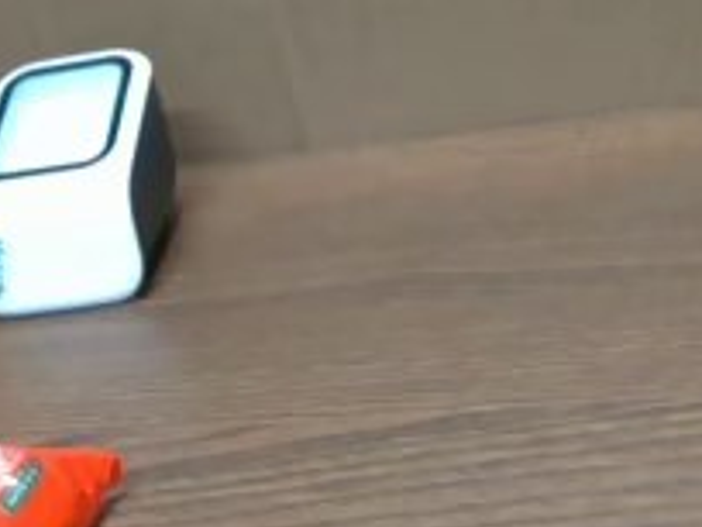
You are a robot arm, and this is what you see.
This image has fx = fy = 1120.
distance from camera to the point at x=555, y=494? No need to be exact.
37 cm.
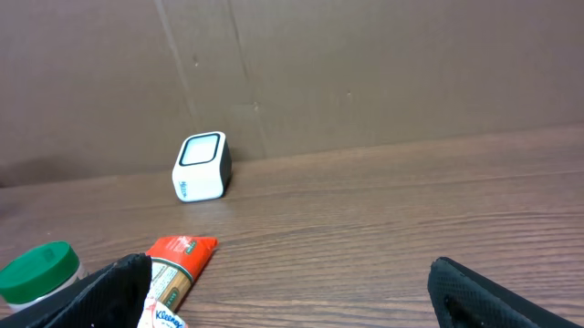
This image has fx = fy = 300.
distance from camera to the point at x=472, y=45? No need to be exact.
51 cm.
